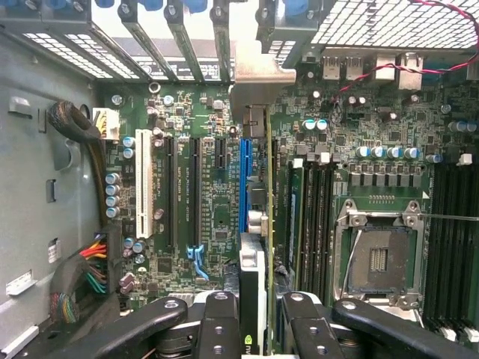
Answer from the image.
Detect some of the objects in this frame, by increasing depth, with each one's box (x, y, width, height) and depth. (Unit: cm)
black cable bundle: [48, 101, 59, 126]; 17.6 cm
black cable bundle: [50, 254, 39, 69]; 18.6 cm
white PCI slot: [135, 129, 18, 110]; 23.0 cm
black PCIe slot: [215, 138, 12, 31]; 23.2 cm
blue PCIe slot: [239, 139, 14, 94]; 23.4 cm
black PCIe slot: [163, 137, 14, 110]; 23.6 cm
black PCIe slot: [271, 140, 9, 57]; 23.6 cm
green motherboard: [103, 69, 376, 256]; 24.0 cm
black PCIe slot: [313, 167, 21, 136]; 24.2 cm
black PCIe slot: [188, 138, 13, 109]; 24.2 cm
black PCIe slot: [299, 164, 16, 128]; 24.8 cm

